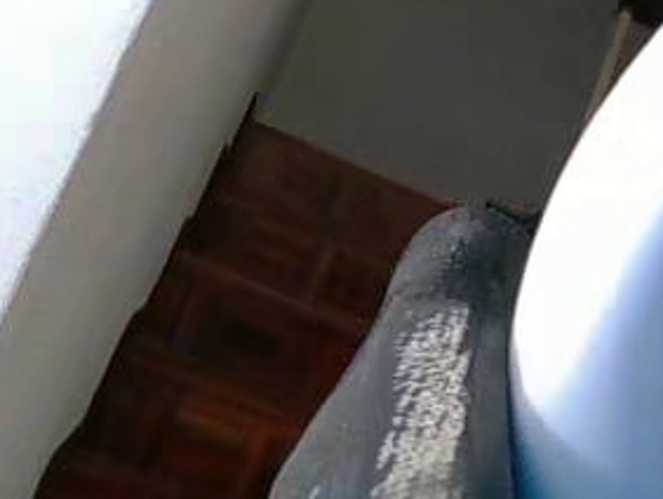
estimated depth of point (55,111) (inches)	23.7
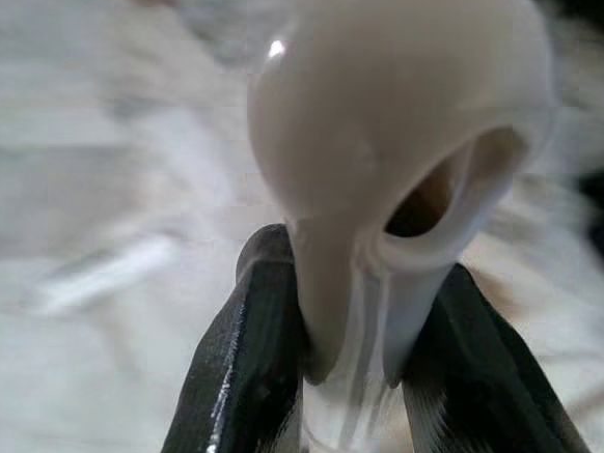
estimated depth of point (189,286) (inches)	33.9
